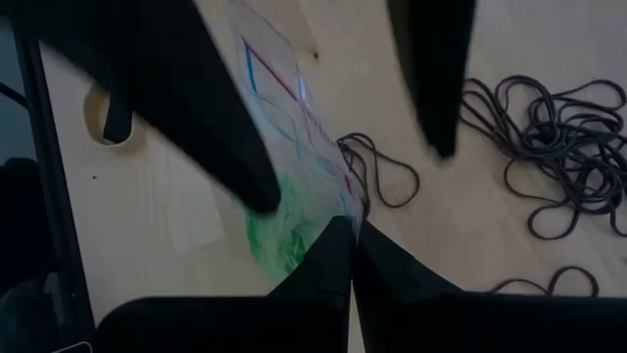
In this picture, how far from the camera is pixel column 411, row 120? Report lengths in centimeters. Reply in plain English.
I'd estimate 26.6 centimeters.
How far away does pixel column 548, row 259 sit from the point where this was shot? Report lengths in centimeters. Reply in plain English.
It's 23.6 centimeters away.
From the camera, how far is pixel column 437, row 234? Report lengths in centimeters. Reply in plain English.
I'd say 24.5 centimeters.
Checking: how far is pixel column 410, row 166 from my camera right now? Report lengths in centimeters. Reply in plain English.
Somewhere near 25.8 centimeters.
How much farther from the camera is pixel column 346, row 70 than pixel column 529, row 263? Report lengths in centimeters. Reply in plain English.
By about 4.4 centimeters.
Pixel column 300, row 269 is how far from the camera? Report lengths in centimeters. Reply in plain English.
7.0 centimeters, roughly.
